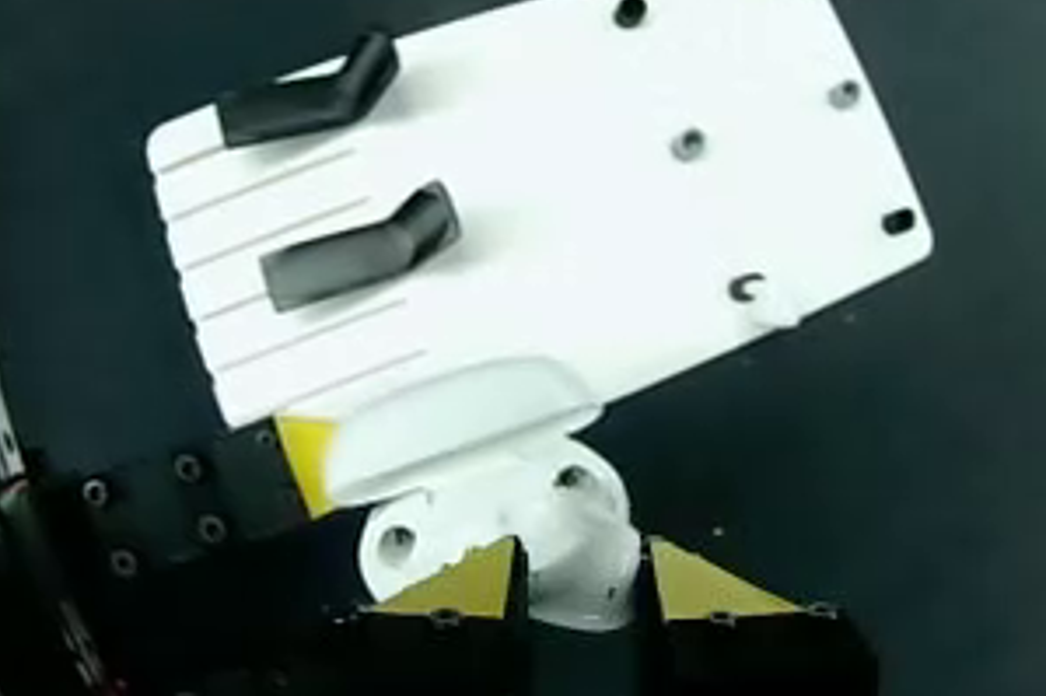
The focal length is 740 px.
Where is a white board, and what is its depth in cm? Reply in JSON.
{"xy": [606, 246], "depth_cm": 27.7}
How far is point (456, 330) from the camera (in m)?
0.263
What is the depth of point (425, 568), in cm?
12.5
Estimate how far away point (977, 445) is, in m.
0.308
